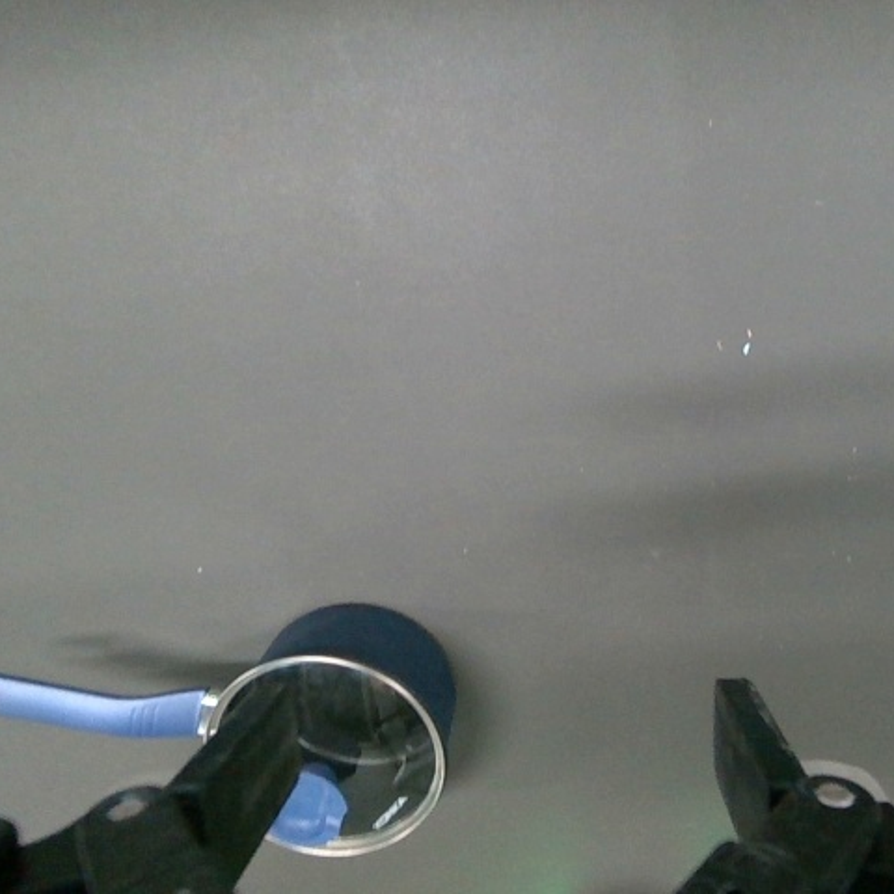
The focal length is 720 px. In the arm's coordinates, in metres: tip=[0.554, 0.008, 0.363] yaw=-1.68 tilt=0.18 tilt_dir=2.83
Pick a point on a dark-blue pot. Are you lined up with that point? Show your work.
Dark-blue pot: at (365, 656)
Spot straight below the gripper: (556, 410)
Gap right in the image ≈ -0.137 m
Gap up in the image ≈ -0.166 m
Image right, in the arm's axes = (cos(yaw), sin(yaw)) = (cos(-1.68), sin(-1.68)) = (-0.109, -0.994)
Image up, in the arm's axes = (-sin(yaw), cos(yaw)) = (0.994, -0.109)
Move = gap right × image right + gap up × image up = -0.137 × (-0.109, -0.994) + (-0.166) × (0.994, -0.109) = (-0.150, 0.154) m
Target = tip + move = (0.554, 0.008) + (-0.150, 0.154) = (0.404, 0.162) m
Distance to move = √((-0.150)² + 0.154²) = 0.215 m
Lined up (within 0.02 m)? 0.215 ≥ 0.02, so no
